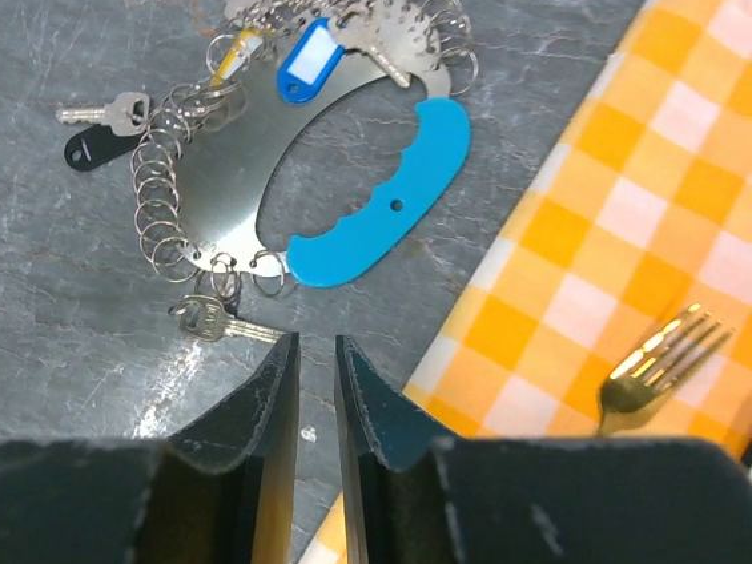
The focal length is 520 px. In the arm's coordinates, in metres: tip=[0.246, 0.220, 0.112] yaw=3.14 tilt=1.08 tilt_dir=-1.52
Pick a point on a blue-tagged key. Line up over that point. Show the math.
Blue-tagged key: at (309, 65)
Where the gripper would land: (340, 362)
Offset right in the picture ~ -0.013 m
Offset up in the picture ~ 0.148 m
Picture right, in the arm's axes = (cos(yaw), sin(yaw)) = (cos(3.14), sin(3.14)) = (-1.000, 0.002)
Picture up, in the arm's axes = (-sin(yaw), cos(yaw)) = (-0.002, -1.000)
Move = offset right * picture right + offset up * picture up = -0.013 * (-1.000, 0.002) + 0.148 * (-0.002, -1.000) = (0.013, -0.148) m
Goal = tip + move = (0.246, 0.220) + (0.013, -0.148) = (0.259, 0.072) m
Distance to move = sqrt(0.013**2 + (-0.148)**2) = 0.149 m
Lined up before moving (within 0.02 m)? 0.149 >= 0.02, so no
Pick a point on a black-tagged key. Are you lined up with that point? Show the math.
Black-tagged key: at (96, 145)
Where the gripper would land: (340, 362)
Offset right in the picture ~ -0.126 m
Offset up in the picture ~ 0.113 m
Picture right, in the arm's axes = (cos(yaw), sin(yaw)) = (cos(3.14), sin(3.14)) = (-1.000, 0.002)
Picture up, in the arm's axes = (-sin(yaw), cos(yaw)) = (-0.002, -1.000)
Move = offset right * picture right + offset up * picture up = -0.126 * (-1.000, 0.002) + 0.113 * (-0.002, -1.000) = (0.126, -0.113) m
Goal = tip + move = (0.246, 0.220) + (0.126, -0.113) = (0.372, 0.107) m
Distance to move = sqrt(0.126**2 + (-0.113)**2) = 0.169 m
Lined up (within 0.02 m)? 0.169 >= 0.02, so no
